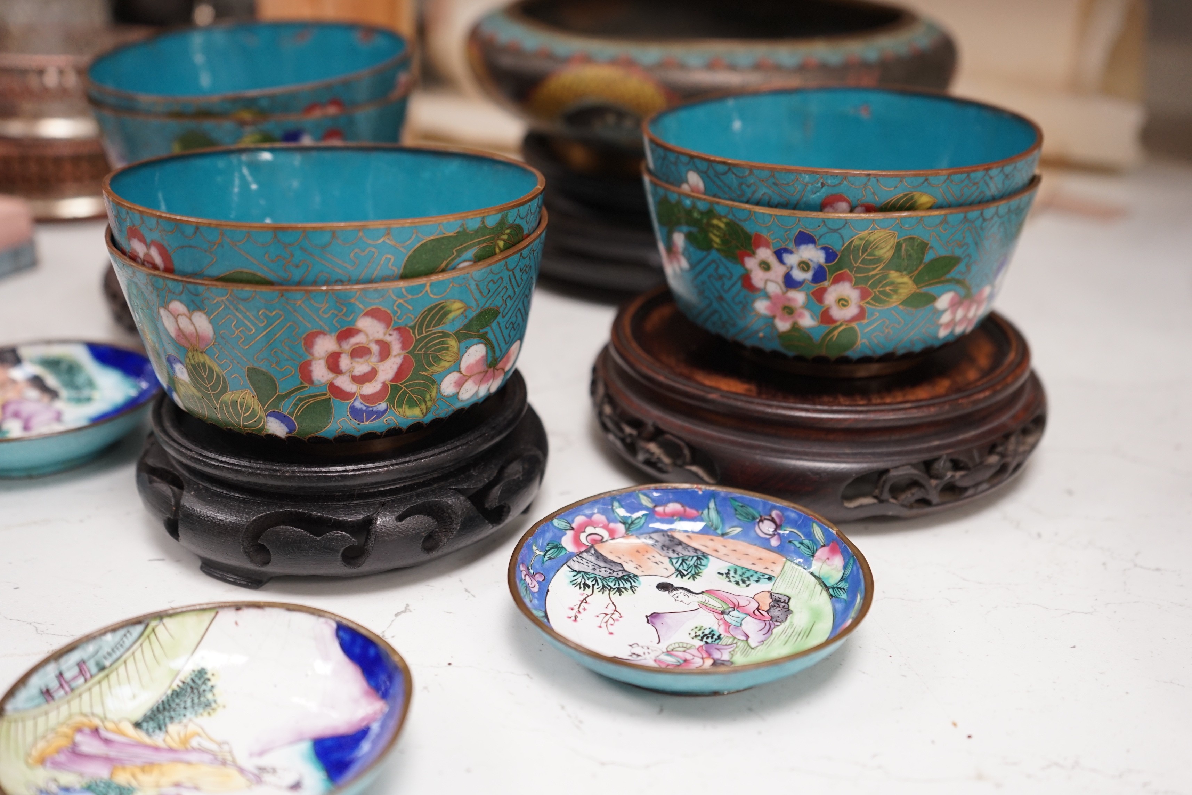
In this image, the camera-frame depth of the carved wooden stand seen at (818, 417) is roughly 16.7 inches.
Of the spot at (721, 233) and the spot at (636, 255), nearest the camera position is the spot at (721, 233).
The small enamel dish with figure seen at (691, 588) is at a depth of 15.9 inches.
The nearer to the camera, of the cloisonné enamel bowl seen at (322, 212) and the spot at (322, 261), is the spot at (322, 261).
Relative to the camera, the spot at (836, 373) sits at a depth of 17.6 inches.
